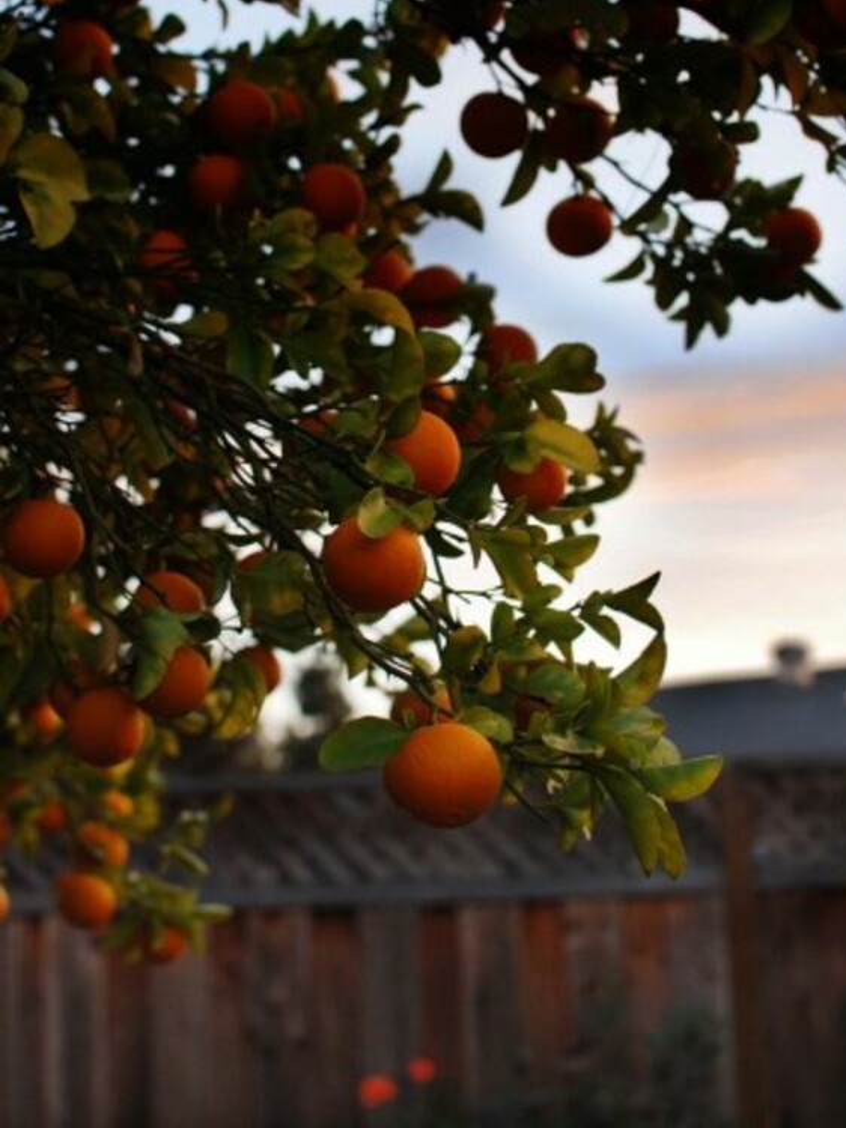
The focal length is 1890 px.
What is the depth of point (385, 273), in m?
2.551
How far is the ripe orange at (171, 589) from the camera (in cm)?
202.0
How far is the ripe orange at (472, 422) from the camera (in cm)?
225.2
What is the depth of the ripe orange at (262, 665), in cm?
220.5
